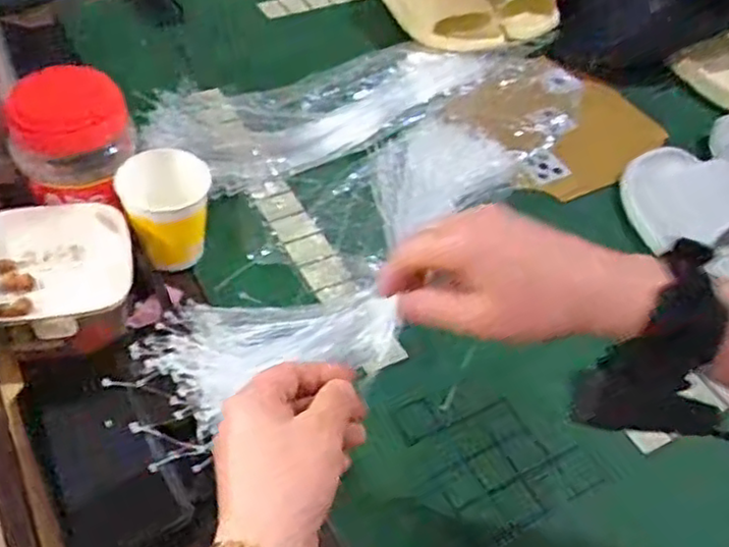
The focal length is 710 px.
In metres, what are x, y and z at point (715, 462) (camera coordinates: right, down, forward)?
(0.266, 0.144, 0.546)

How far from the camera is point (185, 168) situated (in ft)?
1.896

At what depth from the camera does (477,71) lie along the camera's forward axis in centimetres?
78.4

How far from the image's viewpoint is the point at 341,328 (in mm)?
549

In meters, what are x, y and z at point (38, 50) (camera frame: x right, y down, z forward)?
(-0.369, -0.252, 0.797)

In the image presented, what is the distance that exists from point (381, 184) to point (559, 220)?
0.605ft

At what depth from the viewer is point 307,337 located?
54.1cm

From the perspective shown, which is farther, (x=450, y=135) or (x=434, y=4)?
(x=434, y=4)

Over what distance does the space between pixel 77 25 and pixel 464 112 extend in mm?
446

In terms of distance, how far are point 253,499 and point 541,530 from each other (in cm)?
27.0

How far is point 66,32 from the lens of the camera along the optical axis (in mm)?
798

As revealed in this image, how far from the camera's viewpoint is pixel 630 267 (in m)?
0.362

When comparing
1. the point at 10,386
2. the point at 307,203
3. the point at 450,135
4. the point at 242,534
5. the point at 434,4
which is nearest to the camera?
the point at 242,534

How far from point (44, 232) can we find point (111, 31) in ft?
1.214

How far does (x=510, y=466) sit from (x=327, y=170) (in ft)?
1.066

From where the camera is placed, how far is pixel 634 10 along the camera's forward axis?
35.84 inches

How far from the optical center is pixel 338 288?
1.960 ft

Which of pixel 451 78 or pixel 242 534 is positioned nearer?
pixel 242 534

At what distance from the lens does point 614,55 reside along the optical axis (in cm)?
98.9

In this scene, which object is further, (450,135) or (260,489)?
(450,135)

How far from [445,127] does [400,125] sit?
0.159ft

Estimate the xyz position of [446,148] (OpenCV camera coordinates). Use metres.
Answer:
(0.082, -0.125, 0.714)

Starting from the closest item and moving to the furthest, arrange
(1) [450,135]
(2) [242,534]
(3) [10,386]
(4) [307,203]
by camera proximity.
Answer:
(2) [242,534] < (3) [10,386] < (4) [307,203] < (1) [450,135]
